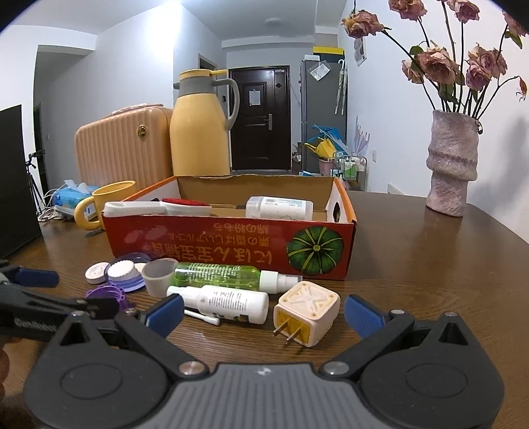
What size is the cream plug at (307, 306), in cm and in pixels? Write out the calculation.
Real size ≈ 5.5 cm
Opposite edges: (288, 343), (319, 285)
Size in the image = sqrt((319 - 288)^2 + (343 - 285)^2) = 66 px
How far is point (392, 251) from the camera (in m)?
0.319
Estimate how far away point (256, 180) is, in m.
0.460
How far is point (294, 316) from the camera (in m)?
0.179
